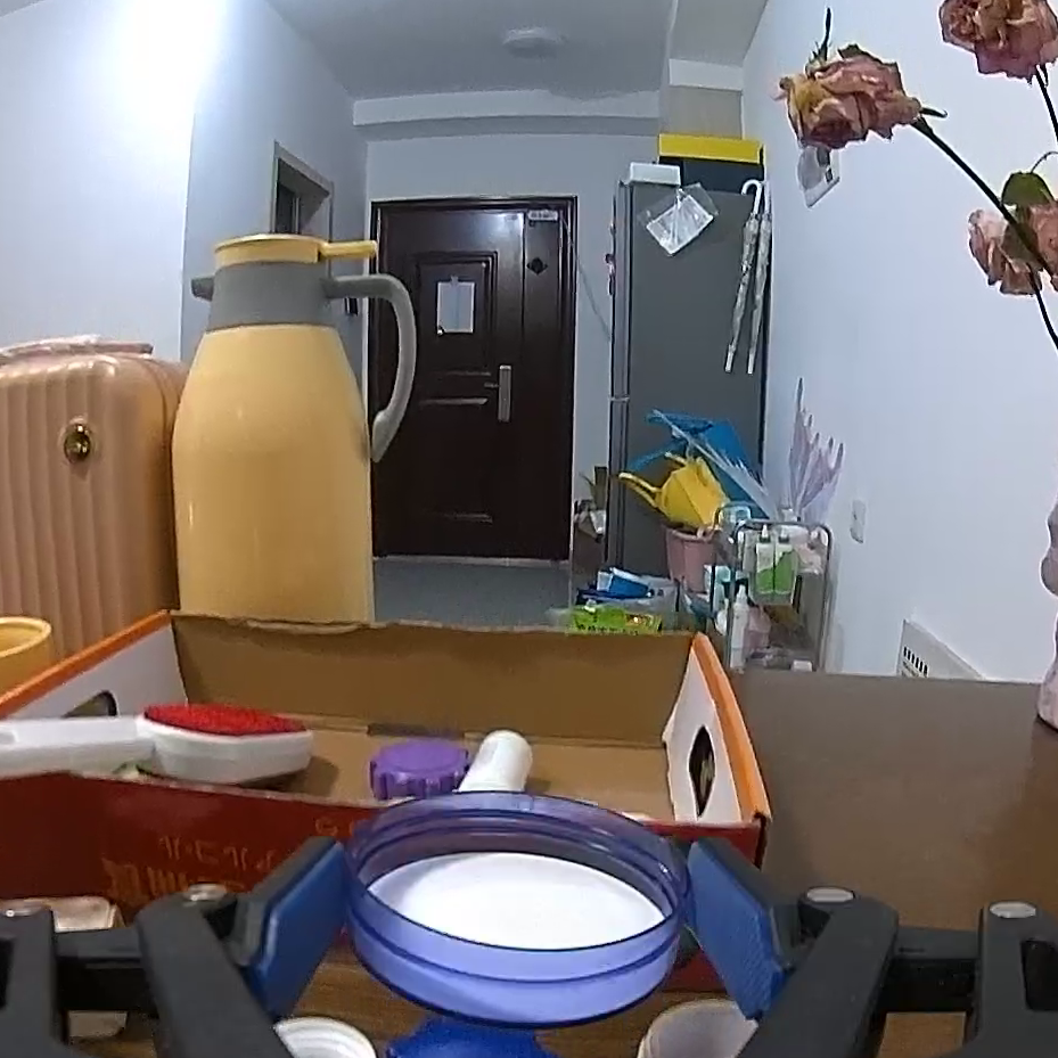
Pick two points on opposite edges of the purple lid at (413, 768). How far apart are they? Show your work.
Physical span ≈ 4.9 cm
Opposite edges: (370, 772), (468, 765)
Span in pixels = √((468 - 370)² + (772 - 765)²) = 98 px
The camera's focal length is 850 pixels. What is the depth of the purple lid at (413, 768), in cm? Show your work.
Distance = focal length × physical span / span in pixels = 850 × 4.9 / 98 = 42.5 cm
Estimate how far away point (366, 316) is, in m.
4.571
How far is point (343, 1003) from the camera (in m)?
0.273
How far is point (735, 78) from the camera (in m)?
3.034
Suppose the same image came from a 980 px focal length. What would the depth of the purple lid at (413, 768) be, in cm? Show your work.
Distance = focal length × physical span / span in pixels = 980 × 4.9 / 98 = 49.0 cm
